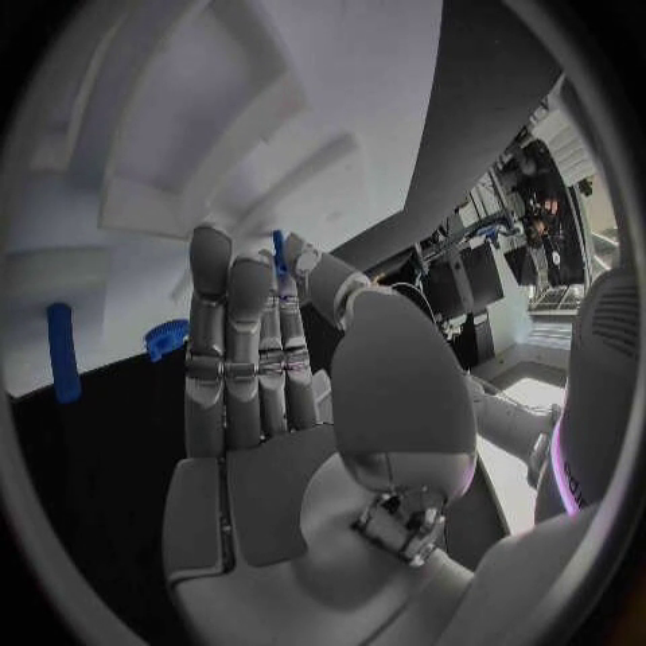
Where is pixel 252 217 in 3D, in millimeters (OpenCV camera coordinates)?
(-42, -54, 104)

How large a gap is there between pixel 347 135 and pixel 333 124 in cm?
1.3

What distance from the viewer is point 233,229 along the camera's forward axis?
10.5 centimetres

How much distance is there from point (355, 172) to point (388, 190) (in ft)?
0.194

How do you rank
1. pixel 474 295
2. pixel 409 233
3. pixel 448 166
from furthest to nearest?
pixel 474 295 → pixel 409 233 → pixel 448 166

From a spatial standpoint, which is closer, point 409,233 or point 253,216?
point 253,216

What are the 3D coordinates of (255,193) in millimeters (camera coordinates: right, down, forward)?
(-35, -57, 87)

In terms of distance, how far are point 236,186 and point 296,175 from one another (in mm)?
35

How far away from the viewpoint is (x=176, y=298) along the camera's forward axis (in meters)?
0.136

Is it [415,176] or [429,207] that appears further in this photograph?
[429,207]

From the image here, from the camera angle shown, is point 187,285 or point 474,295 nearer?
point 187,285

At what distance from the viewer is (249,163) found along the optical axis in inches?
2.69

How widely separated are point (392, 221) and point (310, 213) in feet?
0.600

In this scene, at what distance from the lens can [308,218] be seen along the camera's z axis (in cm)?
13.9

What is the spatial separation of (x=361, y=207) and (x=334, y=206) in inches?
1.55

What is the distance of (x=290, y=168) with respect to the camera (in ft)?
0.275

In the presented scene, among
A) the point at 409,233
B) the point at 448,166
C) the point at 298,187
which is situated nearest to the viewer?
the point at 298,187

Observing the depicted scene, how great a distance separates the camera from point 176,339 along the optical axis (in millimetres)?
190

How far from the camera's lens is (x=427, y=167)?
5.37 inches

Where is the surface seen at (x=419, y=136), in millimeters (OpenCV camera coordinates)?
(69, -101, 87)

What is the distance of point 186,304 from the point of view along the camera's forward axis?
163mm

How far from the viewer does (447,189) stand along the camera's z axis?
196mm

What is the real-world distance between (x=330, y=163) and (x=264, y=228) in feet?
0.190
